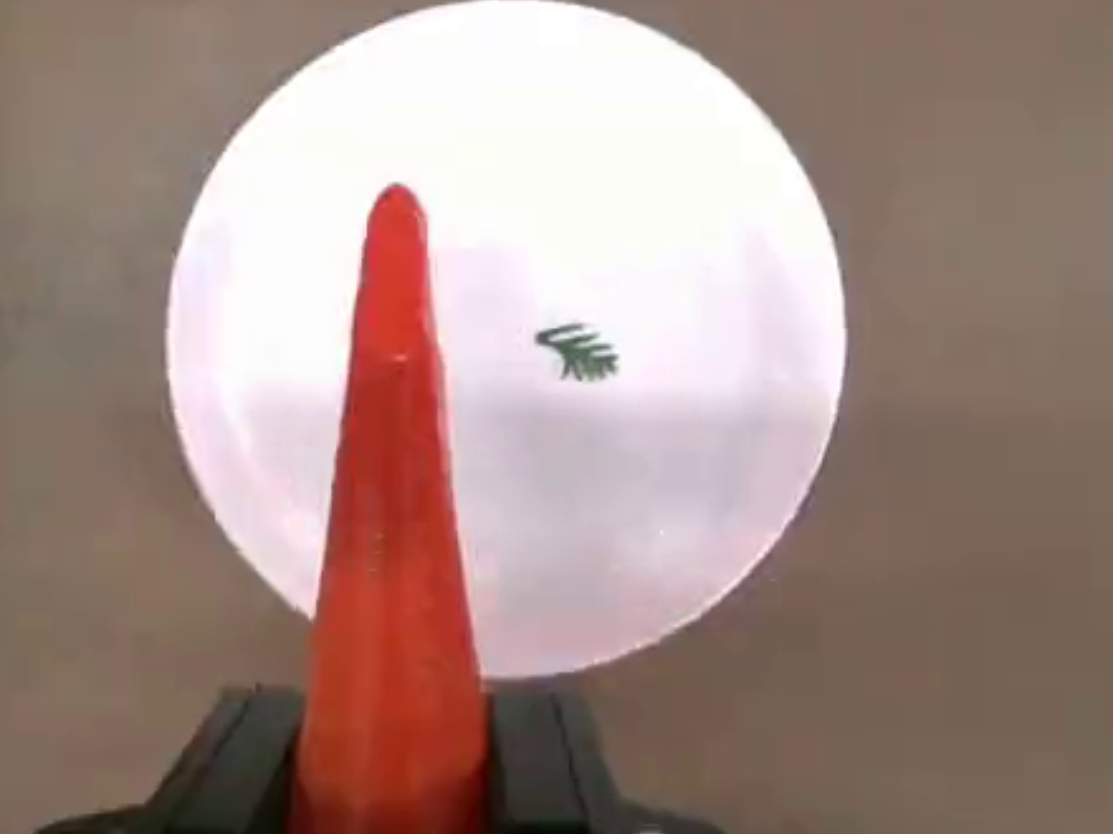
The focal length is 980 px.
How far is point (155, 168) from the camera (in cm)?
27.1
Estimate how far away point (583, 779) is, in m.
0.114
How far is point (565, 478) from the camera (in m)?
0.281
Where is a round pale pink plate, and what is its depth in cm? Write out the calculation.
Location: (600, 180)
Opposite edges: (191, 223), (829, 439)
Apparent size = √((829 − 191)² + (439 − 223)²) = 674 px
Real size ≈ 18.2 cm
Distance = focal length × real size / apparent size = 980 × 18.2 / 674 = 26.5 cm
